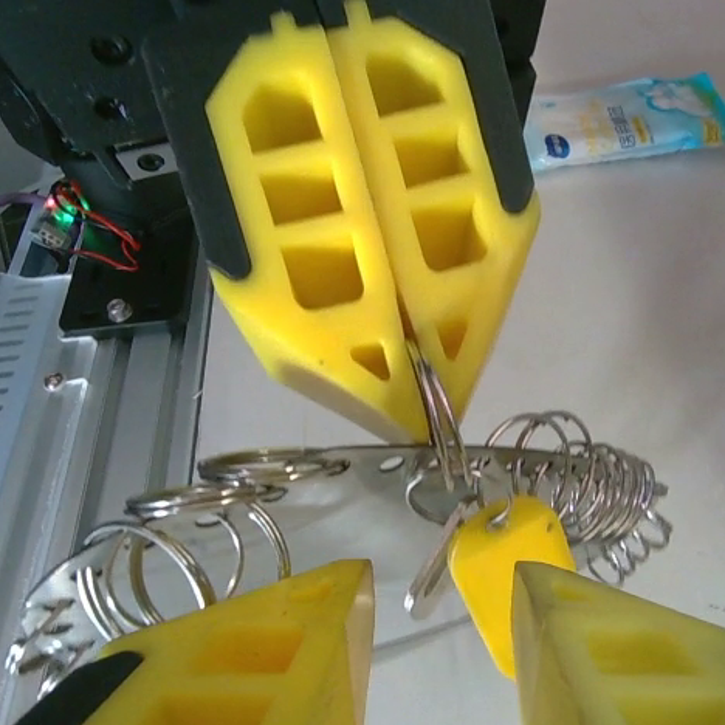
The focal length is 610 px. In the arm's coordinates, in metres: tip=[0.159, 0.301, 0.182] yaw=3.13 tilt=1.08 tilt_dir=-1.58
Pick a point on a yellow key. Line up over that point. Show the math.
Yellow key: at (499, 555)
Spot straight below the gripper: (443, 712)
Gap right in the image ≈ 0.010 m
Gap up in the image ≈ 0.009 m
Image right, in the arm's axes = (cos(yaw), sin(yaw)) = (cos(3.13), sin(3.13)) = (-1.000, 0.012)
Image up, in the arm's axes = (-sin(yaw), cos(yaw)) = (-0.012, -1.000)
Move = gap right × image right + gap up × image up = 0.010 × (-1.000, 0.012) + 0.009 × (-0.012, -1.000) = (-0.010, -0.009) m
Goal = tip + move = (0.159, 0.301) + (-0.010, -0.009) = (0.149, 0.292) m
Distance to move = √((-0.010)² + (-0.009)²) = 0.013 m
Already lined up (within 0.02 m)? 0.013 < 0.02, so yes
